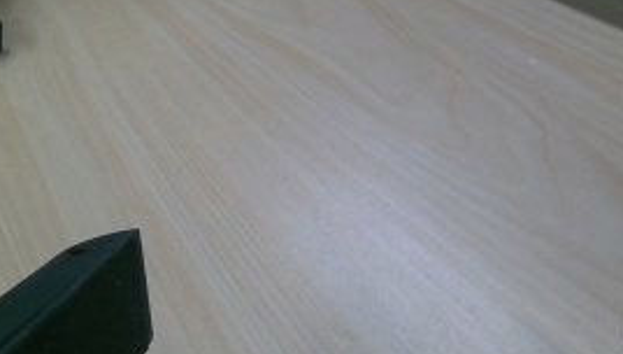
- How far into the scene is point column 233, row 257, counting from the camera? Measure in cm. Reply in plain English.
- Point column 233, row 257 appears at a camera distance of 17.2 cm.
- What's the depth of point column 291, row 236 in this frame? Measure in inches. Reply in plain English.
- Measured from the camera, point column 291, row 236 is 6.8 in away.
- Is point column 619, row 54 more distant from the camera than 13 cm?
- Yes
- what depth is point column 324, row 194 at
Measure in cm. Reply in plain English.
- Relative to the camera, point column 324, row 194 sits at a depth of 18.0 cm.
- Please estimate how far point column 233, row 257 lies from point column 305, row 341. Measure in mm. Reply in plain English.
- Point column 305, row 341 lies at a distance from point column 233, row 257 of about 41 mm.
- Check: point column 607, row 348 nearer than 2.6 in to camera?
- No
